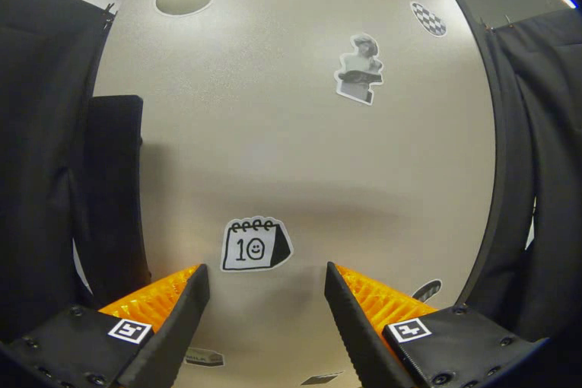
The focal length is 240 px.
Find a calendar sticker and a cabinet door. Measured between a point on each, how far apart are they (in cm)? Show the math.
Calendar sticker: at (255, 244), depth ≈ 14.6 cm
Cabinet door: at (303, 138), depth ≈ 14.7 cm
Offset across the image ≈ 8.1 cm
Depth offset = 14.7 − 14.6 = 0.1 cm
Straight-line distance = √(offset across the image² + depth offset²) = √(8.1² + 0.1²) = 8.1 cm
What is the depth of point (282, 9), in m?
0.142
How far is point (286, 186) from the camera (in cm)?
14.7
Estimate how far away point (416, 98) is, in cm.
15.7
